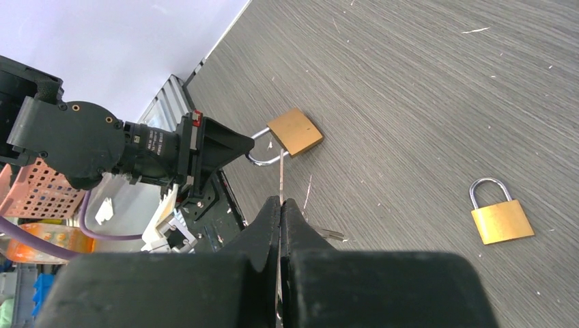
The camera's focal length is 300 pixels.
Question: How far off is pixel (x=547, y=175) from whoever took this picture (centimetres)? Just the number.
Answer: 24.7

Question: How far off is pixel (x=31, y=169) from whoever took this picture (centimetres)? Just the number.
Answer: 72.8

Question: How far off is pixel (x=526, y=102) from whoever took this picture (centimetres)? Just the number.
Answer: 27.0

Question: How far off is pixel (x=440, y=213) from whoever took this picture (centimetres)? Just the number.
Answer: 28.9

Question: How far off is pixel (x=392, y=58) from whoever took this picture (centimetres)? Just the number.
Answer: 36.9

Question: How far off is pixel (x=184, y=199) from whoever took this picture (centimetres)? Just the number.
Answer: 32.2

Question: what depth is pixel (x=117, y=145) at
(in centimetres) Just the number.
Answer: 22.8

